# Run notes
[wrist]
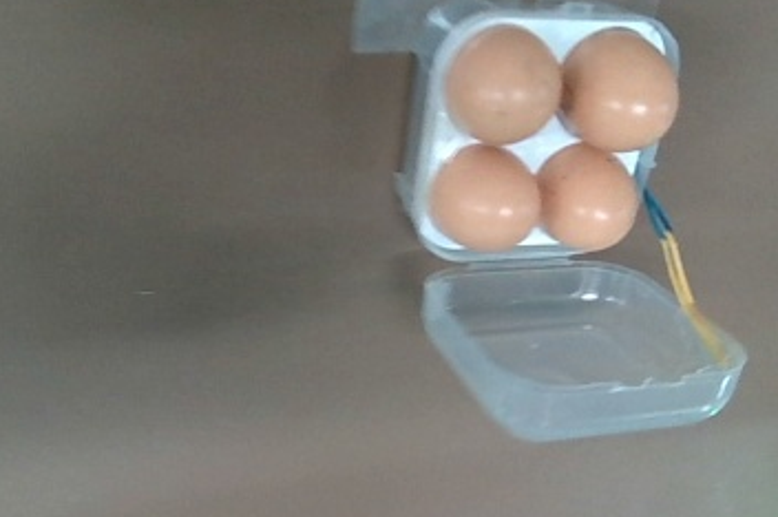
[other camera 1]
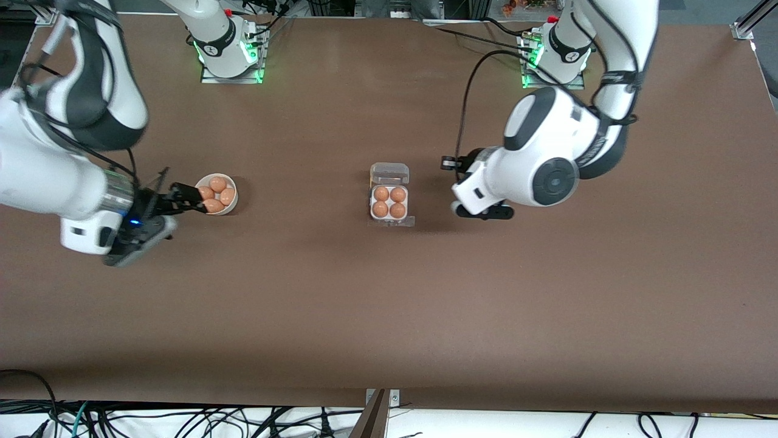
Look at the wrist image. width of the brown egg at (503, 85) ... 4.2cm.
